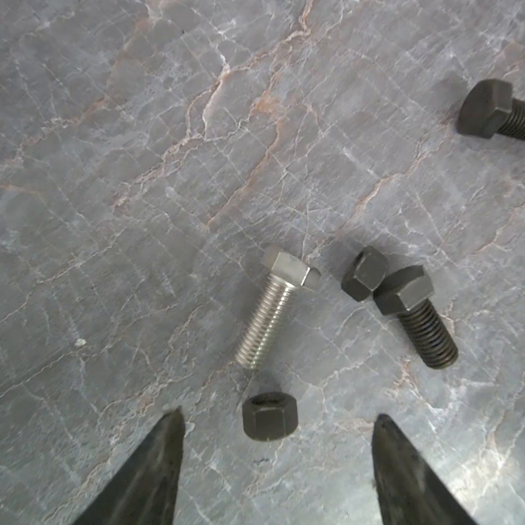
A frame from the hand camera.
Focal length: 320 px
How far is the silver screw near (x=291, y=276) from where the picture was taken? around 132 millimeters
10 millimeters of clearance, enough for the black nut near (x=269, y=410)? (yes/no) no
The hex-head screw near (x=492, y=113) is how far from the silver screw near (x=291, y=276)? around 115 millimeters
